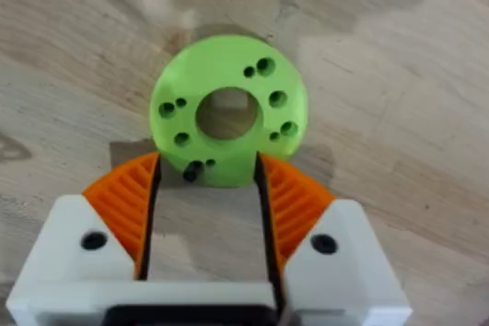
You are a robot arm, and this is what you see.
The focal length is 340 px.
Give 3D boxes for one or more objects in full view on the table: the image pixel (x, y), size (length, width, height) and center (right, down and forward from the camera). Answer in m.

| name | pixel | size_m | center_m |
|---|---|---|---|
| green disc with holes | [252, 65] | [0.086, 0.084, 0.022] | [-0.011, -0.031, 0.199] |

